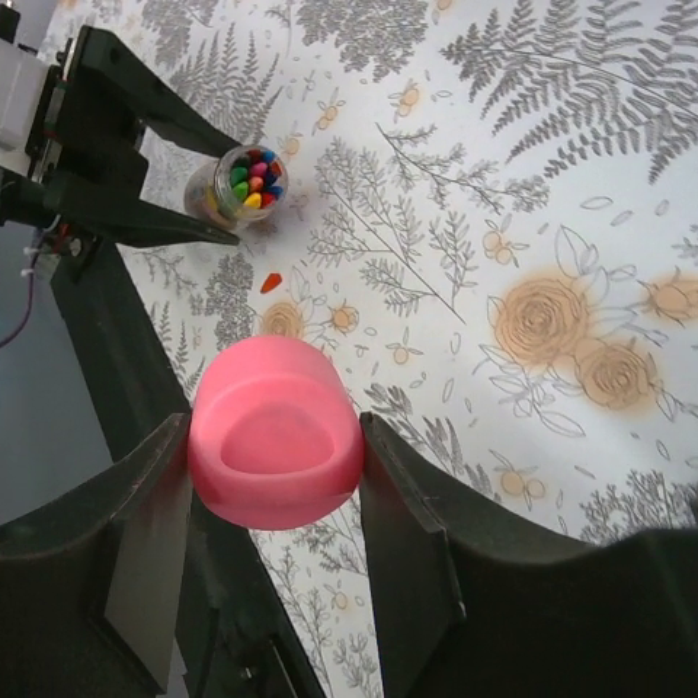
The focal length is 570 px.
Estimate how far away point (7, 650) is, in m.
0.054
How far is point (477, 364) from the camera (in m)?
0.288
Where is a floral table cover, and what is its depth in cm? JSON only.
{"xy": [508, 239], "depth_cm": 28.2}
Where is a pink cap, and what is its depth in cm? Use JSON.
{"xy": [275, 458], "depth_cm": 12.5}
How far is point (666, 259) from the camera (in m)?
0.233
